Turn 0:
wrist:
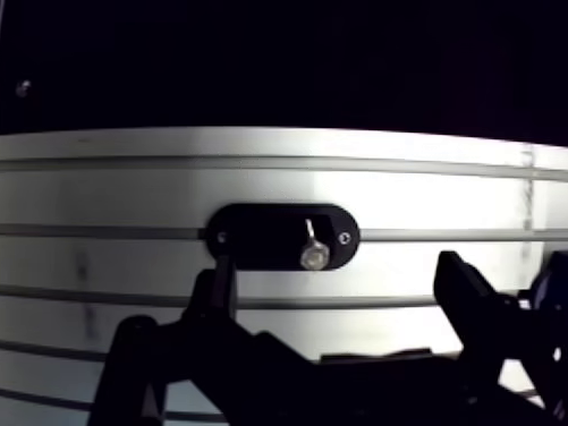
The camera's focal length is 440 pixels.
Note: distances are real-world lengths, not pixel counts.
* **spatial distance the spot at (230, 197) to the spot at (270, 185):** 3 cm.
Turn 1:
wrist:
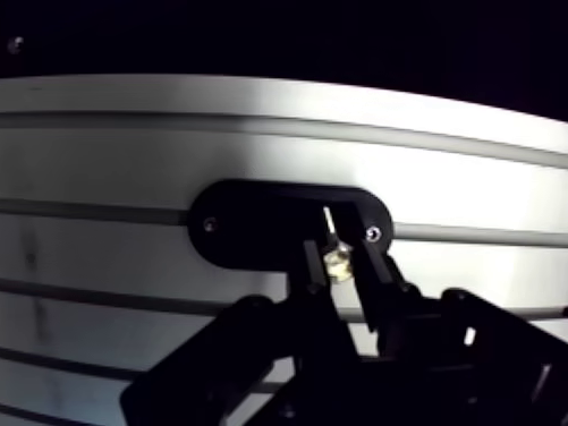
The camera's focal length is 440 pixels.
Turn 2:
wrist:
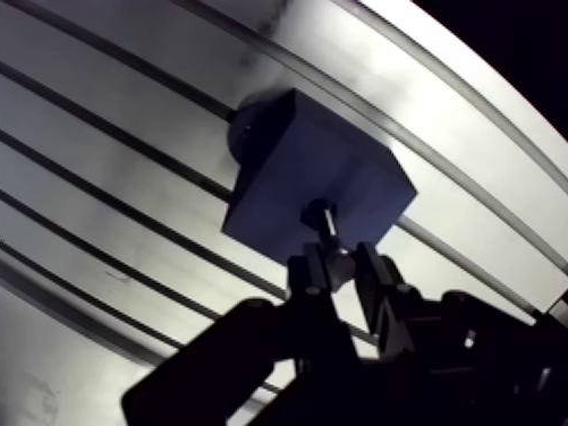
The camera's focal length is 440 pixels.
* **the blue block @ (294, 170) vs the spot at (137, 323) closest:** The blue block @ (294, 170).
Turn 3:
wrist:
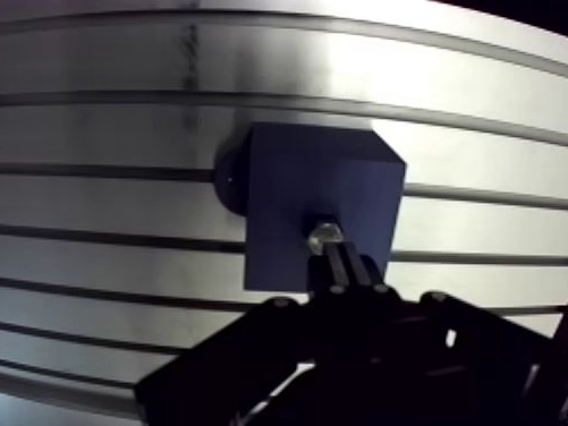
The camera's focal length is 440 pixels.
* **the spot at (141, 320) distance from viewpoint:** 32 cm.
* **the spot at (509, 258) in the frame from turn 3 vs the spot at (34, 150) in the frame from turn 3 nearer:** The spot at (34, 150) in the frame from turn 3.
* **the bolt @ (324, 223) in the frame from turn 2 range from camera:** 20 cm.
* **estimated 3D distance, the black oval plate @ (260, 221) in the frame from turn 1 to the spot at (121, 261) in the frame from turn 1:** 8 cm.
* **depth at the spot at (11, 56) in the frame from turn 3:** 23 cm.
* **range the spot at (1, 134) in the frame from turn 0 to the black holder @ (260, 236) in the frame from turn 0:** 22 cm.
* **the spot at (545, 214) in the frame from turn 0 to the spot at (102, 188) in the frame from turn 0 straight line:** 35 cm.
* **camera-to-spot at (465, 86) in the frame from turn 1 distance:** 22 cm.
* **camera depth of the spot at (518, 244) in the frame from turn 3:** 30 cm.
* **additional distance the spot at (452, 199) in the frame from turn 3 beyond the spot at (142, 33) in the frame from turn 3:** 5 cm.
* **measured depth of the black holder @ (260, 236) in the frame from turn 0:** 29 cm.
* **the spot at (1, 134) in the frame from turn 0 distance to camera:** 28 cm.
